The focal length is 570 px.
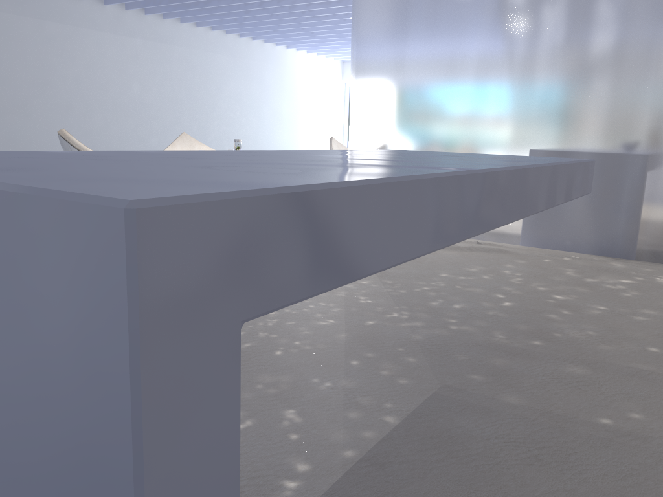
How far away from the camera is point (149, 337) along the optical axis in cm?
23

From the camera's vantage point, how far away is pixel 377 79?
8.29ft

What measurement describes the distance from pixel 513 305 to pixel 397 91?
1.41 metres

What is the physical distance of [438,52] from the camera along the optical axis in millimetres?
2353

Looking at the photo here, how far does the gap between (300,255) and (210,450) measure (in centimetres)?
11

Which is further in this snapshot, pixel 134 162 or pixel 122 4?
pixel 122 4

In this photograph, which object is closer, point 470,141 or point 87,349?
point 87,349

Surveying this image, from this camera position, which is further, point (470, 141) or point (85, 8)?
point (85, 8)

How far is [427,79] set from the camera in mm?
2386

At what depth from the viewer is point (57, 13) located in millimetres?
7494

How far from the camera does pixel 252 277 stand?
0.28 m

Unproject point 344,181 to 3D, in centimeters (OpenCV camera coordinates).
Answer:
(1, -4, 35)

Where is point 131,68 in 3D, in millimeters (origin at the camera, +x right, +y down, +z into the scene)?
(-2975, -2686, 8552)

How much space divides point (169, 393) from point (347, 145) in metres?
13.7

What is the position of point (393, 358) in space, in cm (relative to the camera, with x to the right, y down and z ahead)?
(11, 19, 98)

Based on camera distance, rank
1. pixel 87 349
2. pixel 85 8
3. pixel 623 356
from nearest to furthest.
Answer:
pixel 87 349 < pixel 623 356 < pixel 85 8

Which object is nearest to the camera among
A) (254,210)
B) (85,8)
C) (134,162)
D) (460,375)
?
(254,210)

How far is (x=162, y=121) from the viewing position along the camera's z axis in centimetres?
916

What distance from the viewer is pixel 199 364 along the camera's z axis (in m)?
0.26

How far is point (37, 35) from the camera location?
7314 mm

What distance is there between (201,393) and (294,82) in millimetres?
12132

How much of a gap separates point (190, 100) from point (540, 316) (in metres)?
9.18

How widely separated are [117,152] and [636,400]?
797mm
